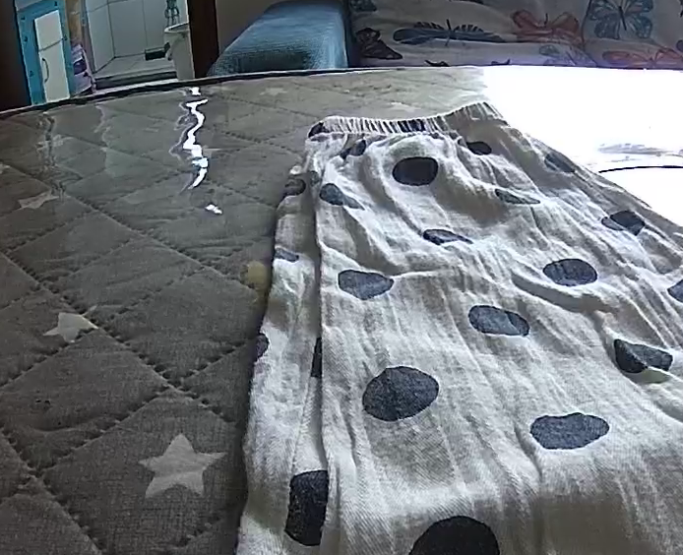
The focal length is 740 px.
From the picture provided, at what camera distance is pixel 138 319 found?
25.7 centimetres

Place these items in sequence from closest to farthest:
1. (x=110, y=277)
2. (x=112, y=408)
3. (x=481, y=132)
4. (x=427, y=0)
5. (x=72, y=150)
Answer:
(x=112, y=408) < (x=110, y=277) < (x=481, y=132) < (x=72, y=150) < (x=427, y=0)

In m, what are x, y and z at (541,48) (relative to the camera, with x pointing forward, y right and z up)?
(1.788, 0.495, 0.609)

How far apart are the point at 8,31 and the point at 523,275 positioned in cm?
265.7

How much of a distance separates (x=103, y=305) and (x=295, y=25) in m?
1.442

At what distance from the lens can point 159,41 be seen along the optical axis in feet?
14.444

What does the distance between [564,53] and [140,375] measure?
69.66 inches

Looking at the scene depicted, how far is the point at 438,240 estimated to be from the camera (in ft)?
0.926

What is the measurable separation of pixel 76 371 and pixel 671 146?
1.131 ft

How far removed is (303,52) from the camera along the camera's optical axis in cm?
136.6

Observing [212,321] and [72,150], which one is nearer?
[212,321]

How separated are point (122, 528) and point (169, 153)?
0.956 feet

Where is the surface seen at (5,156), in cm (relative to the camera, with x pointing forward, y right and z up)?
(46.9, -23.6, 9.1)

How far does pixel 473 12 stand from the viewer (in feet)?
5.933

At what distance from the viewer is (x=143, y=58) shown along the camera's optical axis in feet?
14.569

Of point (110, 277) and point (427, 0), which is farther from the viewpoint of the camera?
point (427, 0)

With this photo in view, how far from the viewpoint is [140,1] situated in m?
4.332

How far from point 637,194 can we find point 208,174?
0.720ft

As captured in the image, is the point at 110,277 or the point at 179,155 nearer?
the point at 110,277

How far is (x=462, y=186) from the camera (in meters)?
0.313

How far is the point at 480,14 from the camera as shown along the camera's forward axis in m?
1.808

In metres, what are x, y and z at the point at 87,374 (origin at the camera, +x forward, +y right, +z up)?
(0.229, -0.084, -0.029)

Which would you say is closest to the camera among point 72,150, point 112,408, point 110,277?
point 112,408
